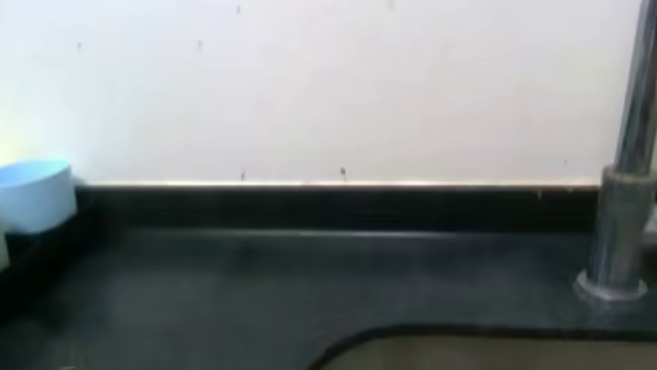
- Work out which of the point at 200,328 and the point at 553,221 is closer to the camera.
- the point at 200,328
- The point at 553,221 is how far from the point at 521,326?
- 14.8 cm
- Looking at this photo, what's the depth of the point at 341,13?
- 45.4 cm
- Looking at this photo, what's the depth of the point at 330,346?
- 34.8 cm
